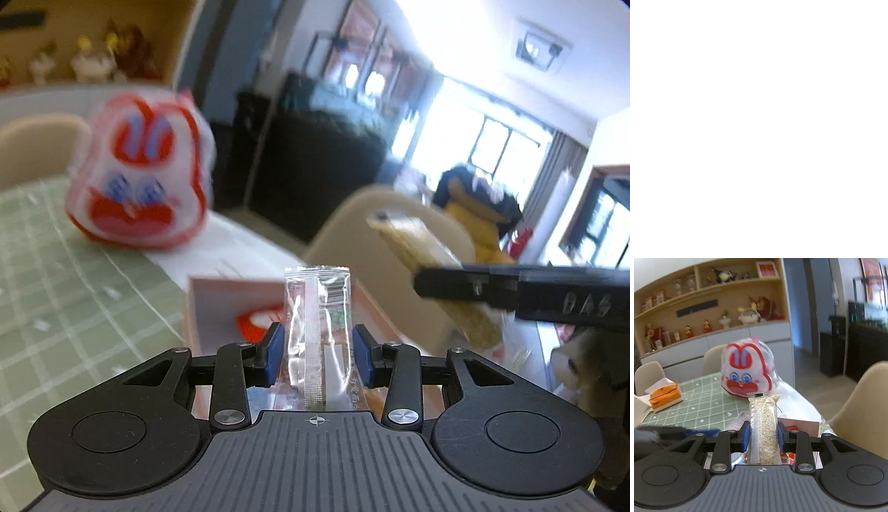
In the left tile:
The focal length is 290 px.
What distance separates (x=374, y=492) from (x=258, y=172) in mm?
2435

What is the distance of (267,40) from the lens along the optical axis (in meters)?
1.840

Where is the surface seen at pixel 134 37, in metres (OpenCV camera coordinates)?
(-0.877, -1.073, 0.905)

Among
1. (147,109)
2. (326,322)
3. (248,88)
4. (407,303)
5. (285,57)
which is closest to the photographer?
(326,322)

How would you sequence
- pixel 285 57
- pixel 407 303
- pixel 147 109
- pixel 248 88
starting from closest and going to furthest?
1. pixel 147 109
2. pixel 407 303
3. pixel 285 57
4. pixel 248 88

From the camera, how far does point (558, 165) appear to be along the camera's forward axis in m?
3.074

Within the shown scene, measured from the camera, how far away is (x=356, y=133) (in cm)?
186.6

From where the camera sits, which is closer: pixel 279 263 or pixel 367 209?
pixel 279 263

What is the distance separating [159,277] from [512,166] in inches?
184.08

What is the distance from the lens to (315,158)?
79.57 inches

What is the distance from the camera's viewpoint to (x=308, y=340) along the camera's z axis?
12.9cm

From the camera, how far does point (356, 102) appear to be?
197.4 centimetres

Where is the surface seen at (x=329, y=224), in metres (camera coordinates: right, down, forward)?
(0.035, -0.092, 0.754)

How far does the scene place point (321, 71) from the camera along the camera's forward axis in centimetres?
219.9

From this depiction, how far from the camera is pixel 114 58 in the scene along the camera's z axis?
2.760 ft

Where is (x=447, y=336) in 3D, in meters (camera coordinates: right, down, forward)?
(0.304, 0.175, 0.621)

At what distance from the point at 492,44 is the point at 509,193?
7.069ft

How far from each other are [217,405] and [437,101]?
15.495 ft

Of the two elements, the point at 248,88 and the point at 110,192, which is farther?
the point at 248,88

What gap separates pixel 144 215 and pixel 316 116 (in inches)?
75.91

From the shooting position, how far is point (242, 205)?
2434mm

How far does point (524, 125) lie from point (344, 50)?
303.6 cm
